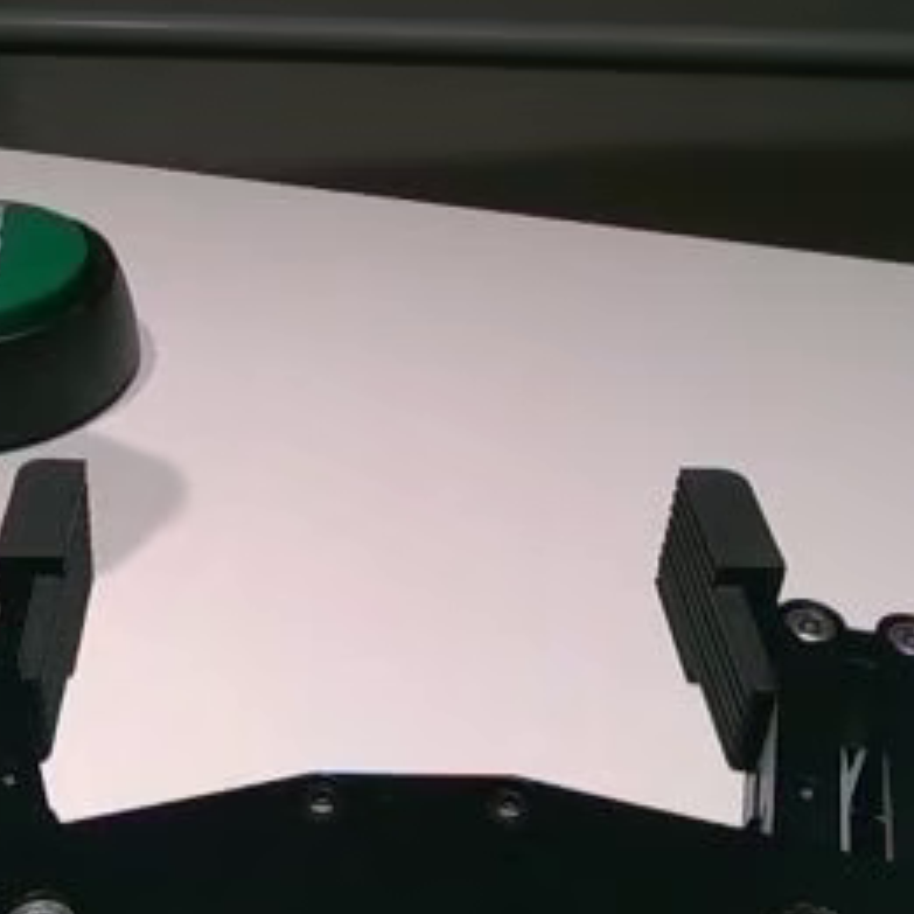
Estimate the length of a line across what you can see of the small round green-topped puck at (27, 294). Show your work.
Physical size ~ 6.1 cm
Edge pixels: (12, 205), (52, 433)
Apparent size = sqrt((52 - 12)**2 + (433 - 205)**2) = 231 px
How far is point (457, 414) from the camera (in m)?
0.345
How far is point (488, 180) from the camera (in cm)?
92.0
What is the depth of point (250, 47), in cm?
70.9
